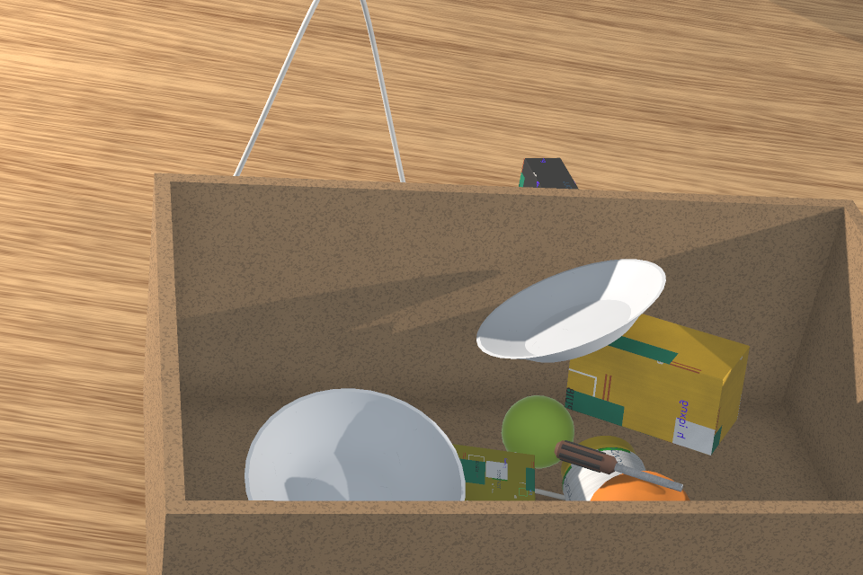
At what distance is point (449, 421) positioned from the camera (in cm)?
149.3

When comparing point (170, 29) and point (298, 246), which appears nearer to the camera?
point (298, 246)

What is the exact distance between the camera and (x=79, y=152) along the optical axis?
5.864 ft

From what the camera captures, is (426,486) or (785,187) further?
(785,187)

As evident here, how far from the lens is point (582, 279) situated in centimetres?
142.2

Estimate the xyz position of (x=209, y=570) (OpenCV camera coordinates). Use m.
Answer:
(-0.139, 0.178, 1.065)

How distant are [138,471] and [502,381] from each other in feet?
1.10

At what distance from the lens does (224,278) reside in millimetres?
1409

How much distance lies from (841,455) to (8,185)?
2.818 feet

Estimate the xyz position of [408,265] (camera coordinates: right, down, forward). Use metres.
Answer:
(-0.019, -0.019, 1.430)

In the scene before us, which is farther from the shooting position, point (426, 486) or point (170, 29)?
point (170, 29)

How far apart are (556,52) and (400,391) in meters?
0.77

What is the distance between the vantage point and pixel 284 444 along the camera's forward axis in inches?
50.59

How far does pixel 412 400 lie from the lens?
4.959 feet

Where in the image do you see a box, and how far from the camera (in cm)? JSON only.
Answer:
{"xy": [662, 383], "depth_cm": 134.6}

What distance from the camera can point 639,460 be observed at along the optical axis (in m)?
1.39

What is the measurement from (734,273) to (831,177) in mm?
533

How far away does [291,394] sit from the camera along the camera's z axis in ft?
4.89
